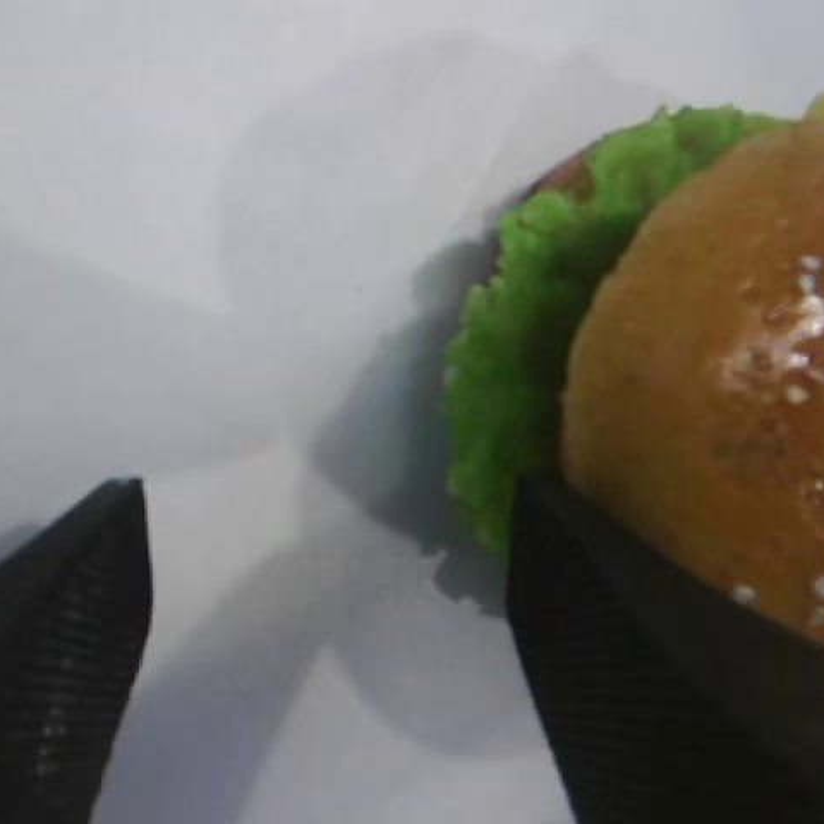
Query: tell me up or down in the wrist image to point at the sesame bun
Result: Up.
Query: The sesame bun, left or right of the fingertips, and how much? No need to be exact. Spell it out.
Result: Right by five centimetres.
